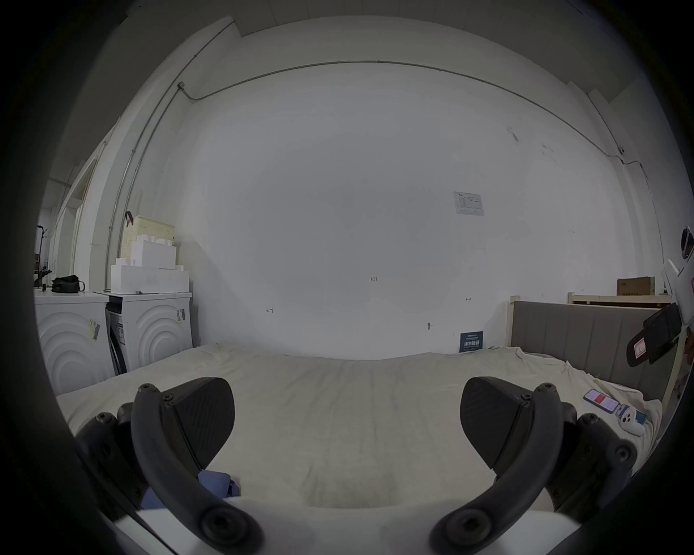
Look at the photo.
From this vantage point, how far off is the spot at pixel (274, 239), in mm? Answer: 1232
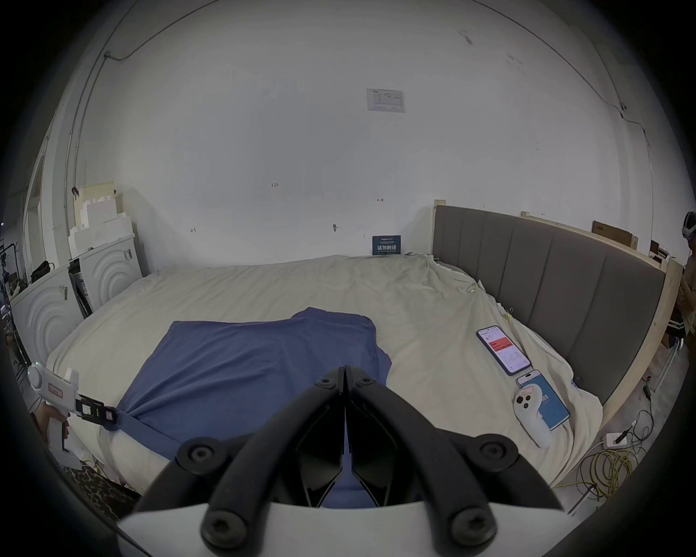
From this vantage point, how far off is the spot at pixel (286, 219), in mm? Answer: 1144
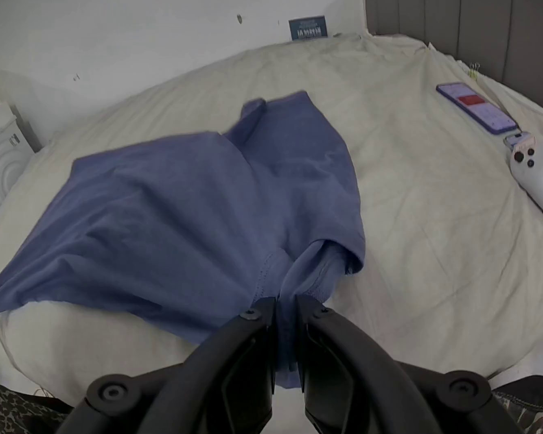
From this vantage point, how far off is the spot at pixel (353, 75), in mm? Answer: 400
